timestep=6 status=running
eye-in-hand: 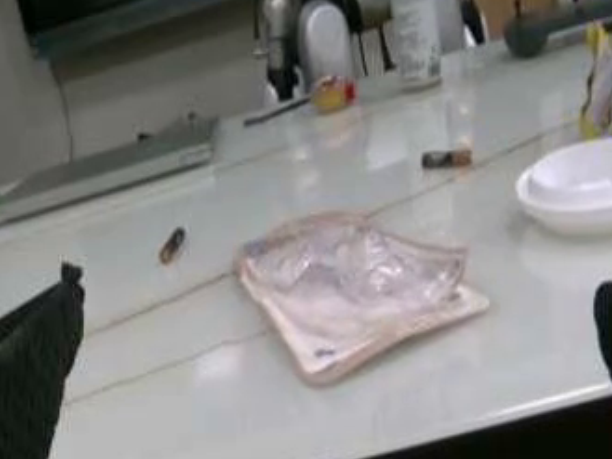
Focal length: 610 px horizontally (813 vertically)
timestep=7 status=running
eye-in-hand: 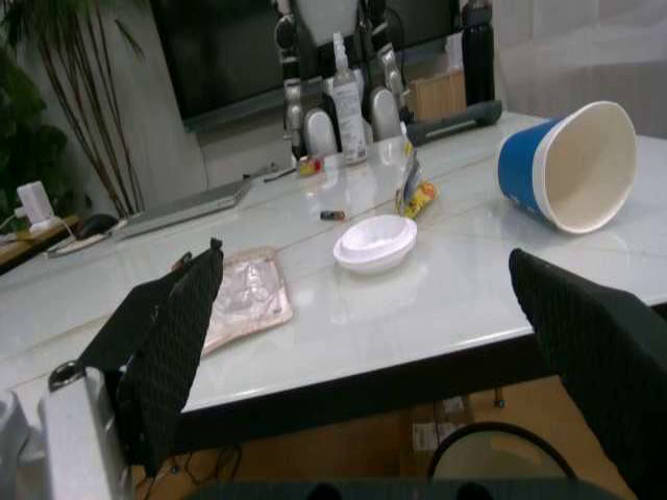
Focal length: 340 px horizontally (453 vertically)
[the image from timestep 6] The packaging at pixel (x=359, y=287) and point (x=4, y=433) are 276 mm apart.
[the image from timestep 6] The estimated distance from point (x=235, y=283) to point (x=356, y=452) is 188 mm.
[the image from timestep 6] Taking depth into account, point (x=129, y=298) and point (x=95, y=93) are 2293 mm apart.
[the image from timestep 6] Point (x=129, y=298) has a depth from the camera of 446 mm.
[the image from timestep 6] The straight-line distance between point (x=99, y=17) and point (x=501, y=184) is 2213 mm.
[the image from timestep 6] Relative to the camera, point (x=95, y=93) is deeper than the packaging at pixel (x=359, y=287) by 2206 mm.
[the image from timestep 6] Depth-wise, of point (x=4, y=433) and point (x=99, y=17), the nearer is point (x=4, y=433).
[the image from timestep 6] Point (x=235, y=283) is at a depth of 421 mm.
